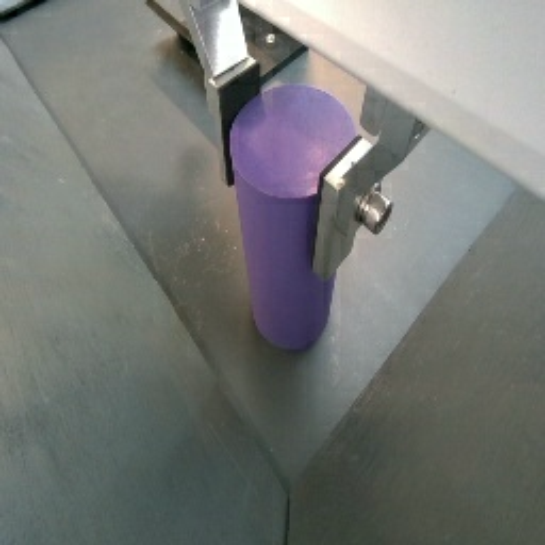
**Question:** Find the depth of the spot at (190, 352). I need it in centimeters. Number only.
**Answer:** 18.5

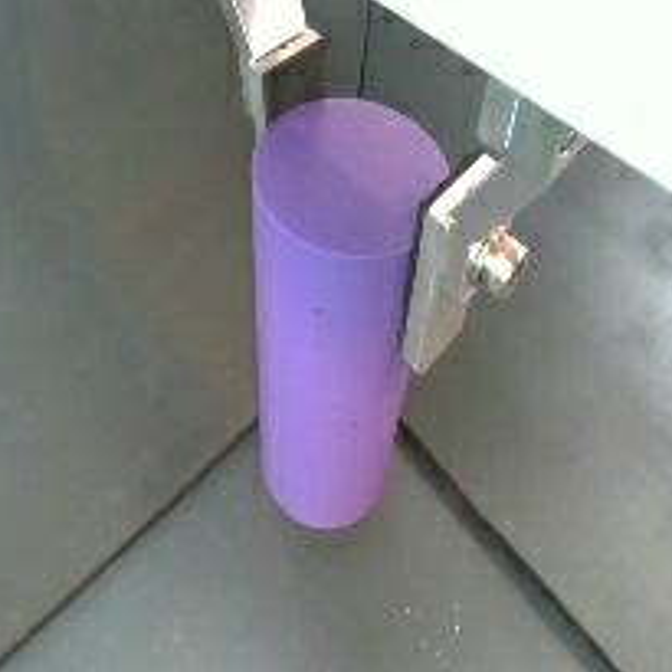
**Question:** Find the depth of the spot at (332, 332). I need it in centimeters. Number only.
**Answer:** 13.1

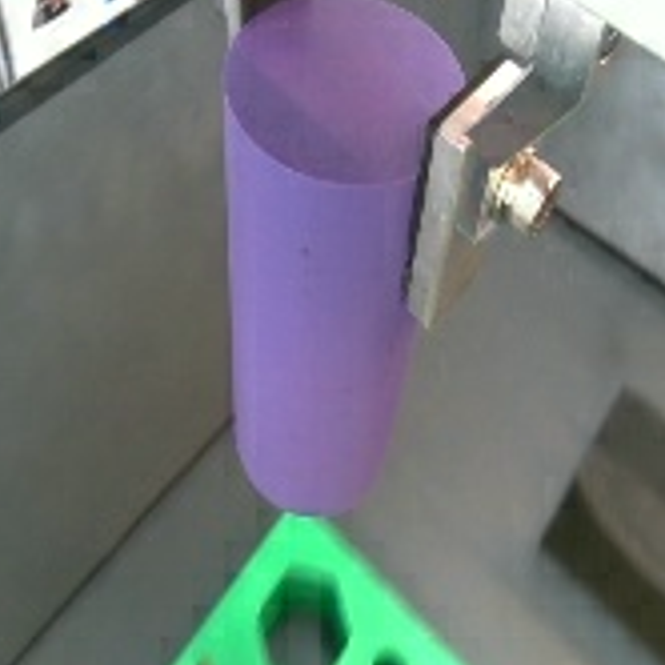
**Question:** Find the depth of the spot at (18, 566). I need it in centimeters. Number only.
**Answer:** 38.6

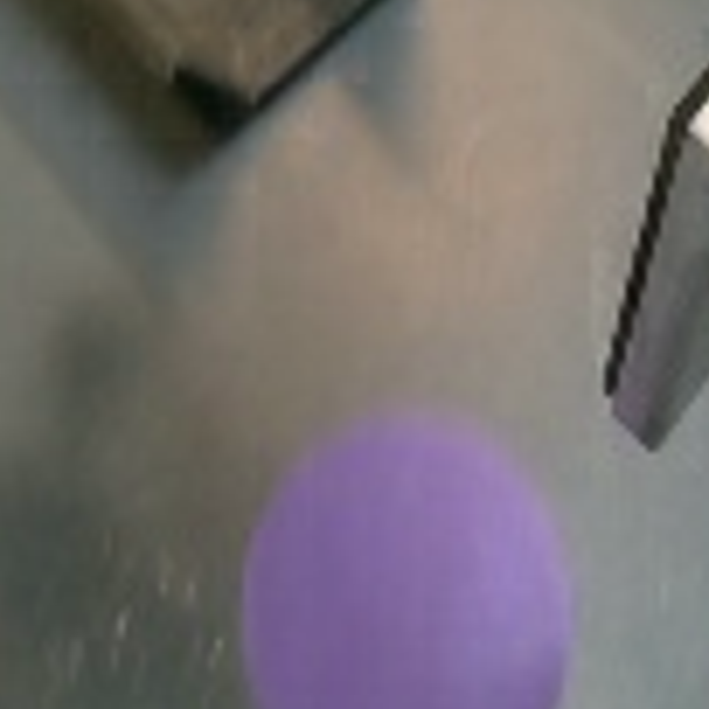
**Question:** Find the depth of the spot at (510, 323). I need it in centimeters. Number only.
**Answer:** 30.8

